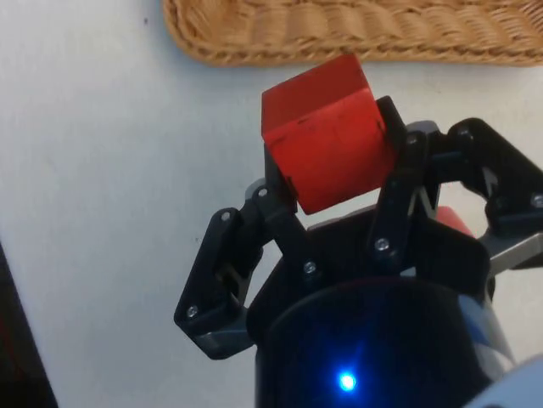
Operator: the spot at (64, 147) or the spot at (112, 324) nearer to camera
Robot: the spot at (64, 147)
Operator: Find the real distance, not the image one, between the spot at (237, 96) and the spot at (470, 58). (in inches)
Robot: 6.9 inches
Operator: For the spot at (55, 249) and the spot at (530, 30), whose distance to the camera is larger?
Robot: the spot at (55, 249)
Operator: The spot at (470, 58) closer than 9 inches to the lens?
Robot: no
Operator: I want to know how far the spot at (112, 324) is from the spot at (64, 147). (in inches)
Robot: 7.1 inches
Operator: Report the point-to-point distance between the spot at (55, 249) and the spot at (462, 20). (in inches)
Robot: 15.3 inches
